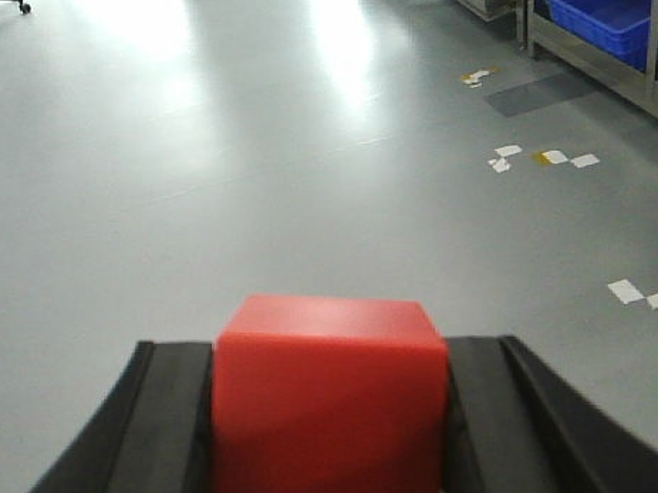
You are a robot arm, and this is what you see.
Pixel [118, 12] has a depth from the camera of 3.68m.
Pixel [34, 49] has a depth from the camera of 3.44m.
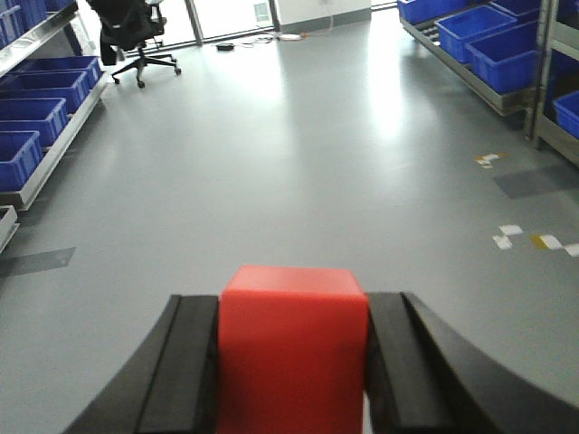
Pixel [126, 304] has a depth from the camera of 1.66m.
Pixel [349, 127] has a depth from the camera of 2.53m.
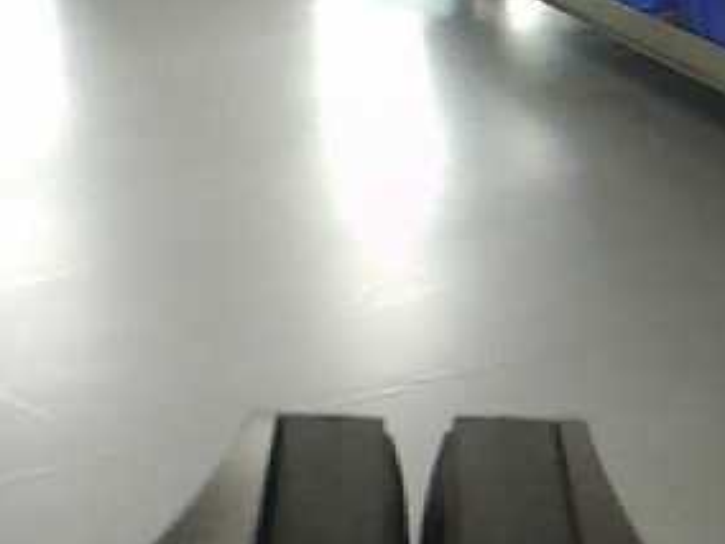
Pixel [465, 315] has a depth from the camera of 2.00m.
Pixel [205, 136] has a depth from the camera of 2.80m.
